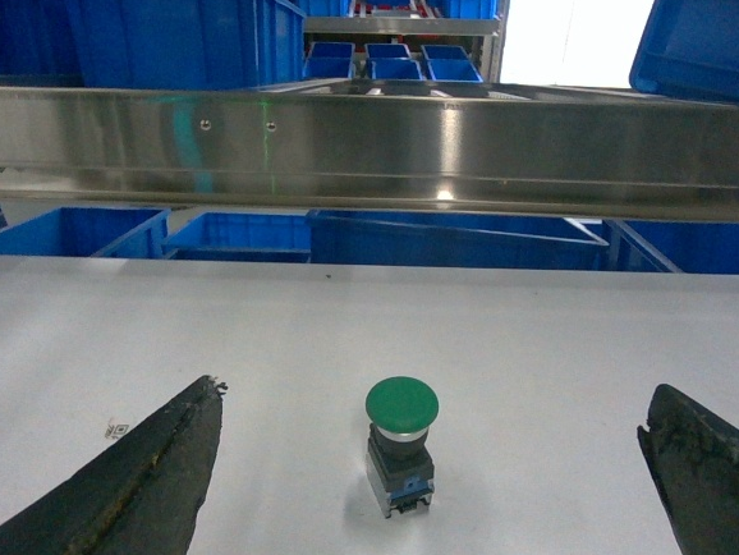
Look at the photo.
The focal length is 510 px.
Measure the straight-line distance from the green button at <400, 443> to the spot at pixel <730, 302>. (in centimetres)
Approx. 41.3 centimetres
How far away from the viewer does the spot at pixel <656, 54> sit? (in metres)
Approx. 0.660 metres
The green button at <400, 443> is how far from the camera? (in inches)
Approx. 10.2 inches
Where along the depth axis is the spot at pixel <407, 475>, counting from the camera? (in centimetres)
Approx. 26.7 centimetres
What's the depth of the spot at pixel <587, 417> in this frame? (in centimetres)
Approx. 35.4 centimetres
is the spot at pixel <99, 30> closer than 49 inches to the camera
Yes
